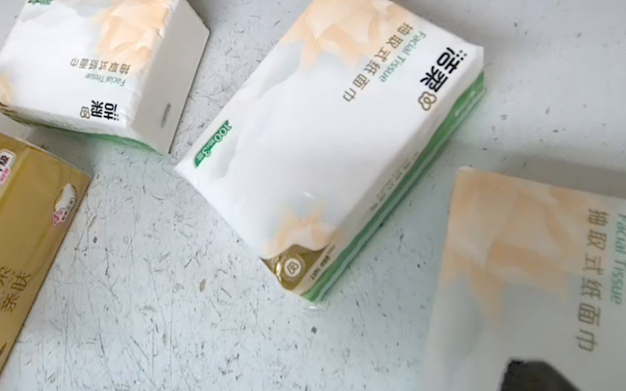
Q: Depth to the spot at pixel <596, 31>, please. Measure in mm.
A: around 293mm
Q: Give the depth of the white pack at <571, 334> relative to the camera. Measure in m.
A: around 0.208m
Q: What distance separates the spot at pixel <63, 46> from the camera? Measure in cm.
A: around 32.2cm
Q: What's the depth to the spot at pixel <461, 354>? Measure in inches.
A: around 8.5in
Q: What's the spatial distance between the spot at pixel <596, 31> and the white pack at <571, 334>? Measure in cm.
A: around 16.3cm
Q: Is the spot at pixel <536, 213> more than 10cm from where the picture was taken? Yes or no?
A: yes
